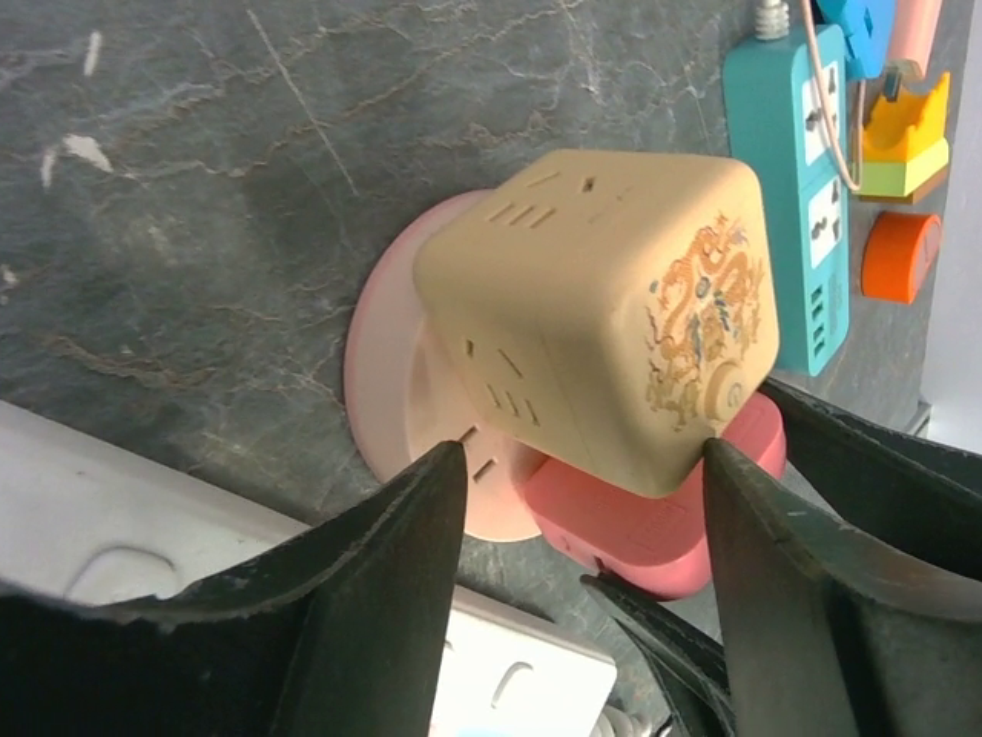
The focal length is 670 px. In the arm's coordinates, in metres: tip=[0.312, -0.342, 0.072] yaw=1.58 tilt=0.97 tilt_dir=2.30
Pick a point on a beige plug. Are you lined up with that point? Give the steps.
Beige plug: at (594, 283)
Where the gripper would land, going straight down: (580, 453)
Offset right in the picture ~ -0.018 m, after correcting for the viewing angle (in raw pixels, the point is right of the landing spot)
Offset up in the picture ~ 0.043 m
Picture right, in the arm's axes = (cos(yaw), sin(yaw)) = (cos(1.58), sin(1.58)) = (-0.009, 1.000)
Picture up, in the arm's axes = (-sin(yaw), cos(yaw)) = (-1.000, -0.009)
Move = offset right * picture right + offset up * picture up = -0.018 * (-0.009, 1.000) + 0.043 * (-1.000, -0.009) = (-0.043, -0.018) m
Goal = tip + move = (0.312, -0.342) + (-0.043, -0.018) = (0.269, -0.360) m
Distance to move = sqrt((-0.043)**2 + (-0.018)**2) = 0.047 m
Lined up (within 0.02 m)? 0.047 >= 0.02, so no
